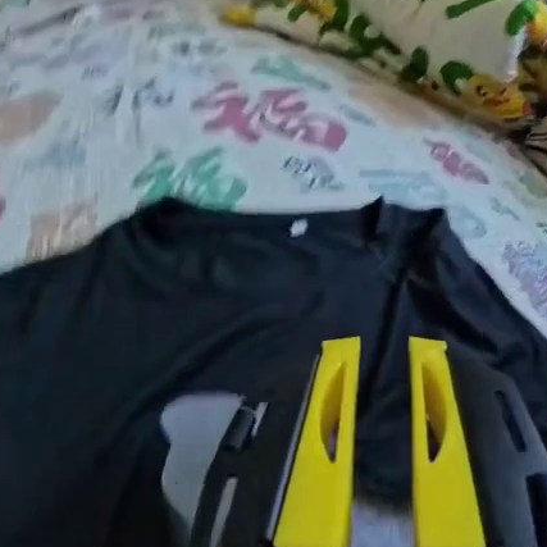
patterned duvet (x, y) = (406, 32)
